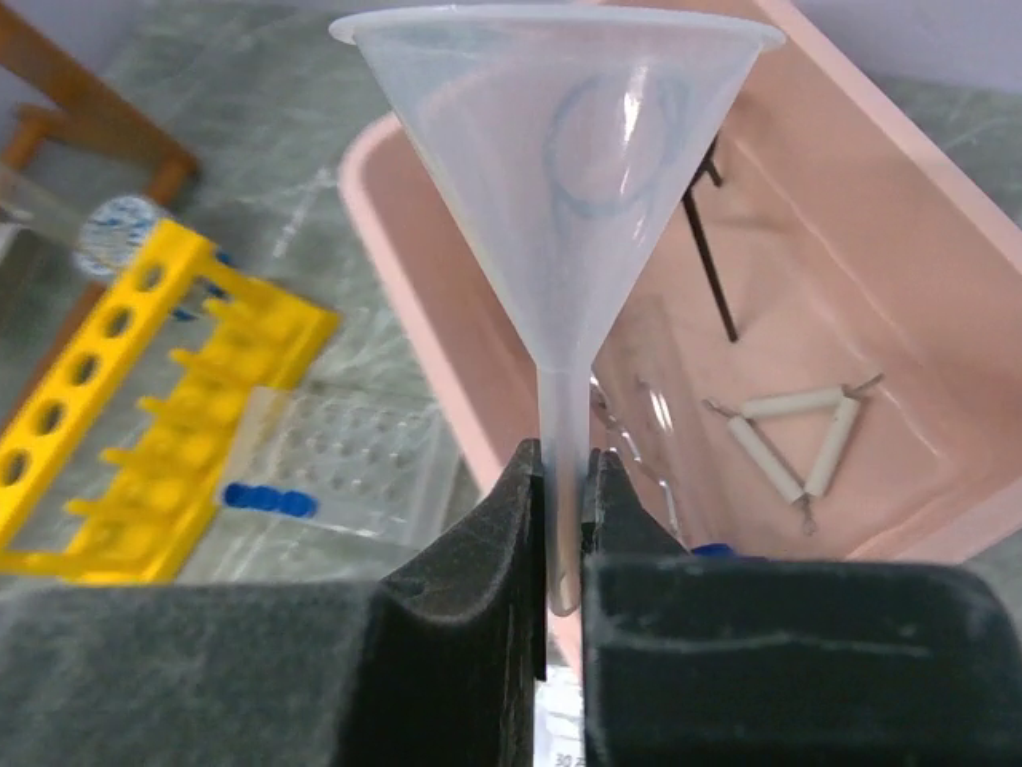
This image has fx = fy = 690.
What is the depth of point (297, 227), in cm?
50.9
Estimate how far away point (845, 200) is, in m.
0.326
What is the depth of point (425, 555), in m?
0.086
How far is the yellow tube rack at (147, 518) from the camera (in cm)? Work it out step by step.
Real size ≈ 21.7 cm
Edges: (38, 574), (249, 278)
Size in the image = √((249 − 38)² + (574 − 278)²) = 364 px
Distance from the camera = focal length × real size ÷ size in the image = 690 × 21.7 ÷ 364 = 41.1 cm
